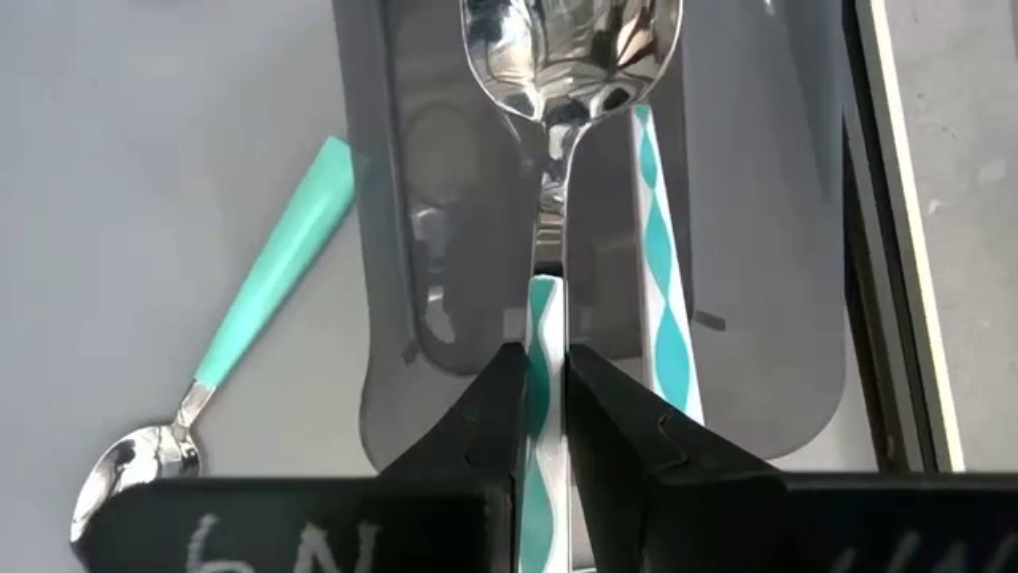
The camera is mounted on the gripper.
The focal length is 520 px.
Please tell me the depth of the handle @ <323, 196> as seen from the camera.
About 7.8 inches.
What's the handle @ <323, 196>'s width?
About 0.7 inches.
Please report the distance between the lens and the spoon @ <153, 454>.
About 8.2 inches.
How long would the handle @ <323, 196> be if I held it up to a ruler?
About 4.3 inches.
